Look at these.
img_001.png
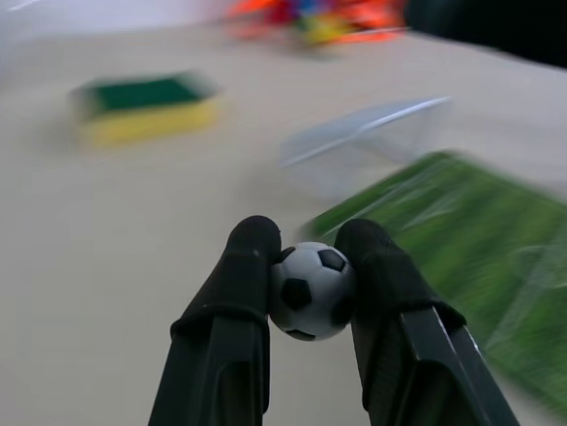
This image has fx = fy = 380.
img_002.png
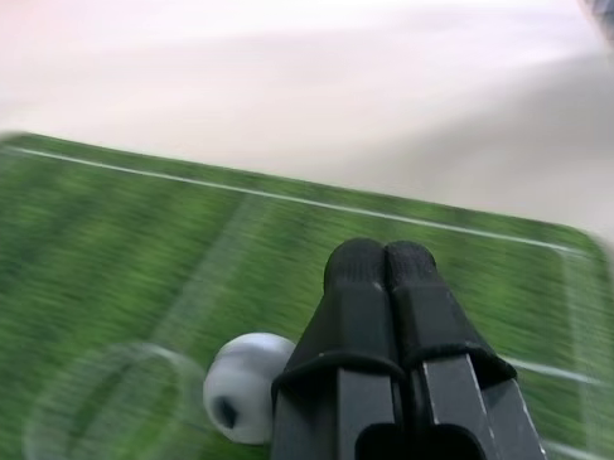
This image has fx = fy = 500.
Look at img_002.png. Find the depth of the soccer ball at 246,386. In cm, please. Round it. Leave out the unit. 10
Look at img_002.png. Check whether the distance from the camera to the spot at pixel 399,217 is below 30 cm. yep
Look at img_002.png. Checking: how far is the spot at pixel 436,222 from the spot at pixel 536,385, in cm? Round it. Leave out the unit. 7
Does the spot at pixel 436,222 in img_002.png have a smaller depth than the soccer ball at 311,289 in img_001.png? nope
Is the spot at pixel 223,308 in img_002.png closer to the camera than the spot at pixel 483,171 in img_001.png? yep
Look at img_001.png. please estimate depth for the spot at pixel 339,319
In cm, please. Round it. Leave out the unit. 8
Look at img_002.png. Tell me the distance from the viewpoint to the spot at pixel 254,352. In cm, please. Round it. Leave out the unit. 11
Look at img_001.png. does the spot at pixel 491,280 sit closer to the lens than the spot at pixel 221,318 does nope
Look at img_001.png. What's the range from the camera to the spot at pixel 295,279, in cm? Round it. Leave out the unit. 8
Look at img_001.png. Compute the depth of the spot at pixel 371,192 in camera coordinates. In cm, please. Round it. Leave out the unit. 29
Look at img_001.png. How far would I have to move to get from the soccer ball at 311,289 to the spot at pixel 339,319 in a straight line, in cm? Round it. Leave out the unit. 1
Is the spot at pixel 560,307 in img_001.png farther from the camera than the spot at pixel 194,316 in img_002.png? yep
